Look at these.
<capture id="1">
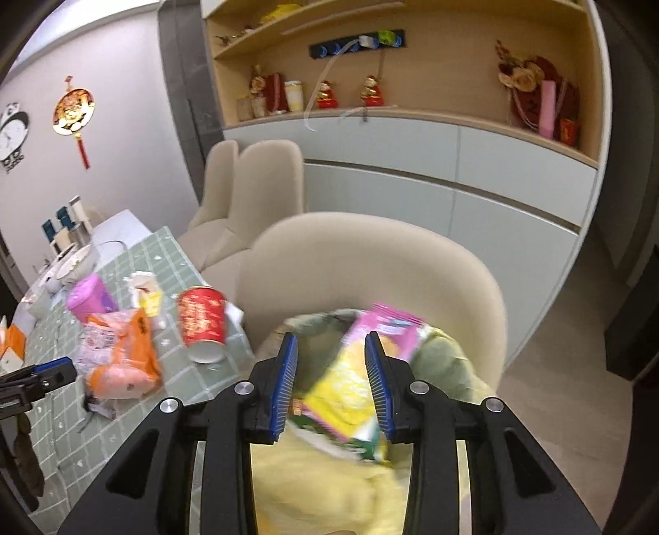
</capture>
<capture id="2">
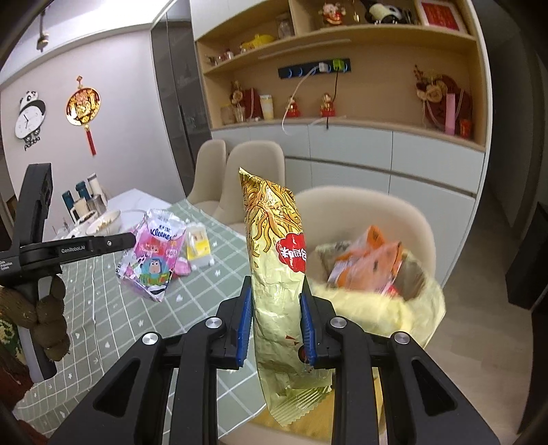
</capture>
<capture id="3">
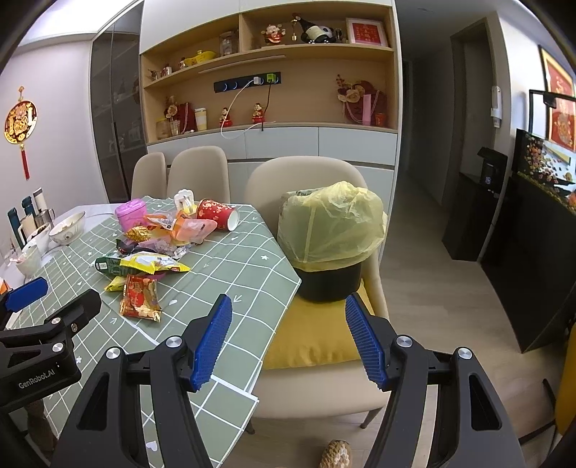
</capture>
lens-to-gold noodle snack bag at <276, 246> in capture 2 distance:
11 cm
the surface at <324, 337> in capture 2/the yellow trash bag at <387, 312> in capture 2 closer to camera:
the surface at <324, 337> in capture 2
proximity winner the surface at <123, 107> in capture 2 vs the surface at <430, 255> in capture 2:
the surface at <430, 255> in capture 2
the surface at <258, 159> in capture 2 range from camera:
102 cm
